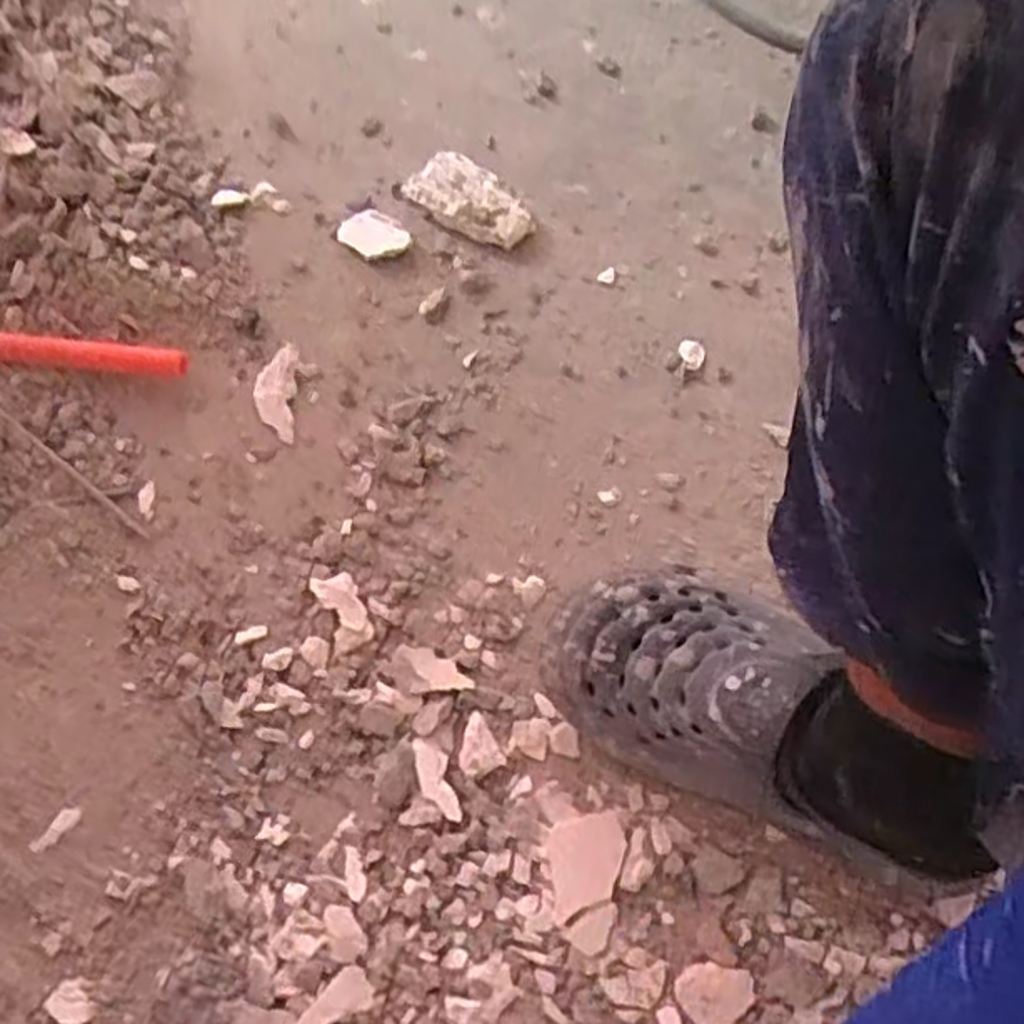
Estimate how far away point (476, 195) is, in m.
0.736
